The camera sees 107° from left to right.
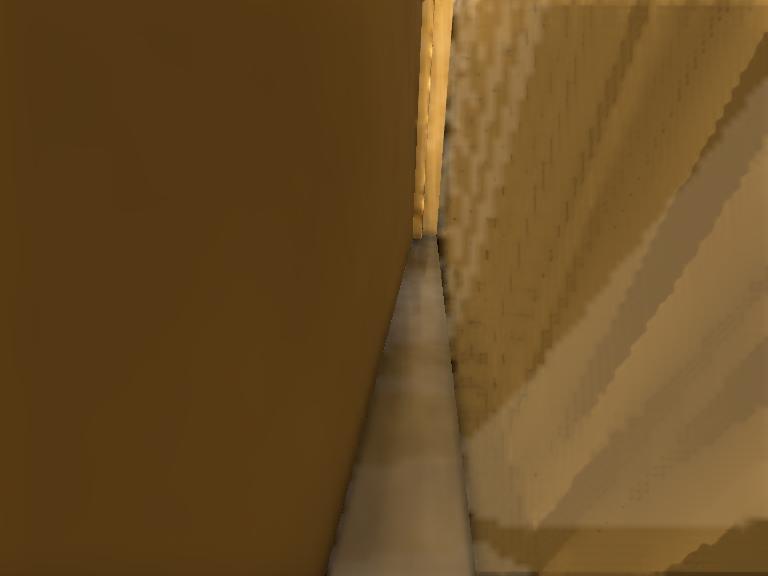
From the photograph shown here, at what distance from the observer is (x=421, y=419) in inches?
9.81

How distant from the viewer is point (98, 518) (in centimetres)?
3.9

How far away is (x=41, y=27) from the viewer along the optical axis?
0.101 ft

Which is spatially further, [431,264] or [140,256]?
[431,264]

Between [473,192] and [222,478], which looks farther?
[473,192]

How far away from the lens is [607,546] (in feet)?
0.176

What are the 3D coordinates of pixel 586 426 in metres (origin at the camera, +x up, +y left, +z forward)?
(-0.030, -0.044, 0.062)

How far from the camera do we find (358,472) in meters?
0.205

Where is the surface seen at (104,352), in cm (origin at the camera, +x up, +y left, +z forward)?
(-0.9, 3.8, 3.9)

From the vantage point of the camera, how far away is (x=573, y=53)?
78 mm

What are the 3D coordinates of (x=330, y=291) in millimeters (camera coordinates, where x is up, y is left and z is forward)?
(-2, 25, 133)

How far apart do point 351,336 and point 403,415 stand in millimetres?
117

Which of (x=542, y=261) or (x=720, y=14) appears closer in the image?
(x=720, y=14)

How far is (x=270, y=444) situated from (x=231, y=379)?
33mm

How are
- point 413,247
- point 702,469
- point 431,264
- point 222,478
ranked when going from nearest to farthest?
1. point 702,469
2. point 222,478
3. point 431,264
4. point 413,247

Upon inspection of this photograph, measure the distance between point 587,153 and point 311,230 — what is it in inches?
3.39

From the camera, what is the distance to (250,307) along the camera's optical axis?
0.072 metres

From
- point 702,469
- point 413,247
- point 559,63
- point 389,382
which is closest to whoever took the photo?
point 702,469

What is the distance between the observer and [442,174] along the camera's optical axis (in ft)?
2.689

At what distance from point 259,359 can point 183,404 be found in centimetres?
2.5

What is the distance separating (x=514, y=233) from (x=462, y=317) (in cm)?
14.7

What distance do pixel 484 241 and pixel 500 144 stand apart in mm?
55

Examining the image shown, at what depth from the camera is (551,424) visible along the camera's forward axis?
3.09 inches
